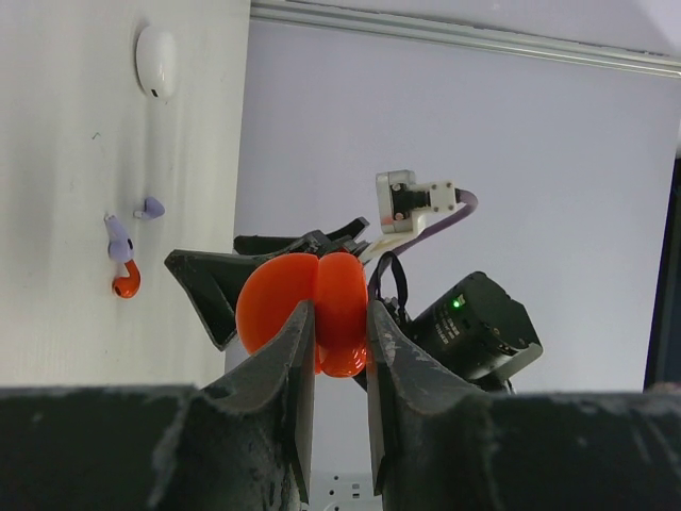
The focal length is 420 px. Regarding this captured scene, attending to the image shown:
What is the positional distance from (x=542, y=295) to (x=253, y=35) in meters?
0.78

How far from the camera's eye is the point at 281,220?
2.638 ft

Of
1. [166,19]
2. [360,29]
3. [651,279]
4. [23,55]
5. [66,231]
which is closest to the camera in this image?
[23,55]

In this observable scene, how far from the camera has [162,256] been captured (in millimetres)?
363

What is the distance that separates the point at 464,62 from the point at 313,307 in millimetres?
830

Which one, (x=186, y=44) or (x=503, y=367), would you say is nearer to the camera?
(x=503, y=367)

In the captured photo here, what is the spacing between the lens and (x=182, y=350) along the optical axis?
45.7 cm

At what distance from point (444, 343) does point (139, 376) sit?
0.24 m

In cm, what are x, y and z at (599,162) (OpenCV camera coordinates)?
(53.1, -19.4, 86.5)

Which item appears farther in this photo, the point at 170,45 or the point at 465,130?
the point at 465,130

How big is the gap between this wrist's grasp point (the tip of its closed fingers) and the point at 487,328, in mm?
125

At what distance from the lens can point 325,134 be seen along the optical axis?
0.80 metres

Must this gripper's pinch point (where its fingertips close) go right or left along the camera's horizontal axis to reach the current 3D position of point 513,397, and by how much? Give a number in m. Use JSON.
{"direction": "right", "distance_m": 0.016}

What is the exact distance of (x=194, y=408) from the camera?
3.4 cm

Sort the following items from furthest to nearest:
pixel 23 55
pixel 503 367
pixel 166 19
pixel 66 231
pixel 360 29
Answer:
pixel 360 29
pixel 166 19
pixel 503 367
pixel 66 231
pixel 23 55

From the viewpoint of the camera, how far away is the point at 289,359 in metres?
0.09

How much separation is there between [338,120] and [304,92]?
0.08 meters

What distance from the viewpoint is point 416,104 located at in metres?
0.82

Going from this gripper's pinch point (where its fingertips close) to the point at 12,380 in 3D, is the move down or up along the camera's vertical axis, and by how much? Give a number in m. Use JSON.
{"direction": "down", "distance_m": 0.036}

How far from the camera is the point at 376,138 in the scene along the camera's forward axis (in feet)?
2.67

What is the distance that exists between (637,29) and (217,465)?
1.03 m

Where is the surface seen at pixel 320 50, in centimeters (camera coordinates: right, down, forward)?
(-5.0, -39.2, 79.2)

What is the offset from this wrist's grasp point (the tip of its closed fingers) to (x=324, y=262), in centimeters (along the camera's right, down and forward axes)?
(-0.6, -1.6, 0.6)

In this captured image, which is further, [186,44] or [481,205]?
[481,205]

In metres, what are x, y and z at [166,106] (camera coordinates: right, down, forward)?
(-0.151, -0.123, 0.344)

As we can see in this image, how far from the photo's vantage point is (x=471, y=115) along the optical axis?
0.83 m

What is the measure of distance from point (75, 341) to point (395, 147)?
2.262 ft
